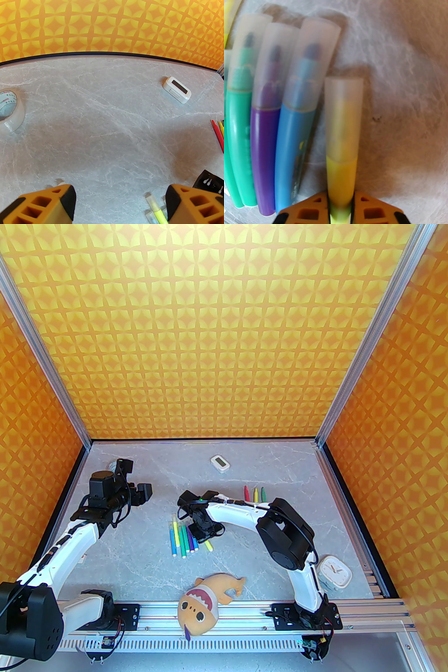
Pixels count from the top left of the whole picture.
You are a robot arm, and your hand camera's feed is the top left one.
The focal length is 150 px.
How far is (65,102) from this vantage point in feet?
1.065

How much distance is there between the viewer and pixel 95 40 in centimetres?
42.9

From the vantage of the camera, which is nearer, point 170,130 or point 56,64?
point 170,130

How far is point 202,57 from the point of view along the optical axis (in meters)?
0.575

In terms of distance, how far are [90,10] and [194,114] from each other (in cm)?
43.3

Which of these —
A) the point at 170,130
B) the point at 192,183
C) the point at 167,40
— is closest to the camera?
the point at 192,183

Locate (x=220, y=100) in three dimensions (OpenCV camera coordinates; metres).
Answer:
(0.447, -0.051, 0.481)

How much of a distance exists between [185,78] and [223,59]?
40.8 centimetres

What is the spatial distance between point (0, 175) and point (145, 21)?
0.565 meters

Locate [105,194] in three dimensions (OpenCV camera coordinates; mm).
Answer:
(-13, 147, 234)

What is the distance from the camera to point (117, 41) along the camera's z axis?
450 millimetres

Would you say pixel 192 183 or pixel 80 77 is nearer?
pixel 192 183

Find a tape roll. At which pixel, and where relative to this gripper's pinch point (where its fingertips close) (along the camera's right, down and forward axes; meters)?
[5, 110], offset (-0.252, -0.056, 0.186)

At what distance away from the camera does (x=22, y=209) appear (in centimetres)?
4.9

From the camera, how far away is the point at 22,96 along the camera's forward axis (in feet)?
1.007

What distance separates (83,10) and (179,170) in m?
0.479

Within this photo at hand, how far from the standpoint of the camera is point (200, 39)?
48.0cm

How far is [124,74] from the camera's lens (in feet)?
1.373
